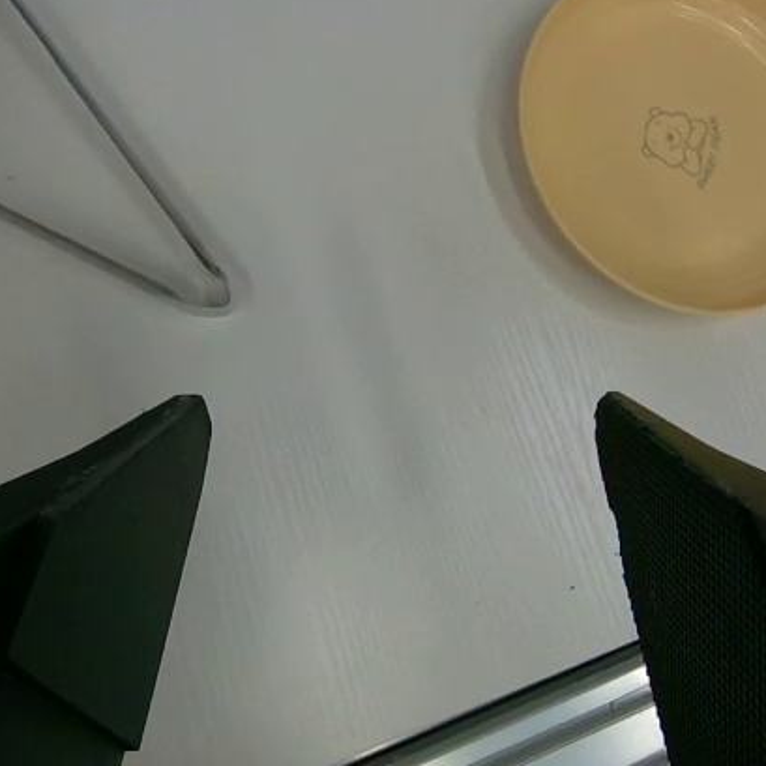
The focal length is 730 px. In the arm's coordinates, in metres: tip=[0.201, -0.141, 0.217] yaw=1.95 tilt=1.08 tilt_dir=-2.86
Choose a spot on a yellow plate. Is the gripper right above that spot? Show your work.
Yellow plate: at (692, 120)
Going straight down, the gripper lands at: (326, 444)
Gap right in the picture ≈ 0.200 m
Gap up in the picture ≈ 0.177 m
Picture right, in the arm's axes = (cos(yaw), sin(yaw)) = (cos(1.95), sin(1.95)) = (-0.370, 0.929)
Picture up, in the arm's axes = (-sin(yaw), cos(yaw)) = (-0.929, -0.370)
Move = gap right × picture right + gap up × picture up = 0.200 × (-0.370, 0.929) + 0.177 × (-0.929, -0.370) = (-0.238, 0.120) m
Target = tip + move = (0.201, -0.141) + (-0.238, 0.120) = (-0.037, -0.021) m
Distance to move = √((-0.238)² + 0.120²) = 0.267 m
Lined up (within 0.02 m)? 0.267 ≥ 0.02, so no
